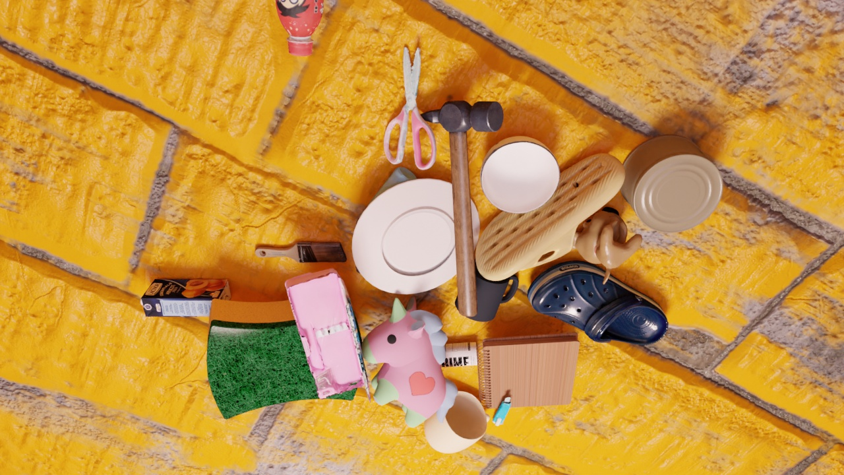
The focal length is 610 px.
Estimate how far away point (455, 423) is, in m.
1.085
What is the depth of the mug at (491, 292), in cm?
99.9
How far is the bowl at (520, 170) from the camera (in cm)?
88.9
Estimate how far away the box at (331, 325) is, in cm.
92.7
